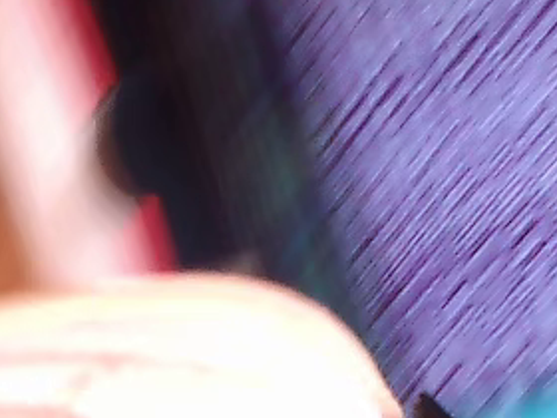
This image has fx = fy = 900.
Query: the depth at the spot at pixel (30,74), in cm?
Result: 35.0 cm.
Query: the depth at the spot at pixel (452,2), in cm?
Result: 29.4 cm.
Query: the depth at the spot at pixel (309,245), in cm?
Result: 34.3 cm.
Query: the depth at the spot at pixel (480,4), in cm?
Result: 28.7 cm.
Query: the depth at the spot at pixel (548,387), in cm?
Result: 28.1 cm.
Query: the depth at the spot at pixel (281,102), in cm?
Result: 34.6 cm.
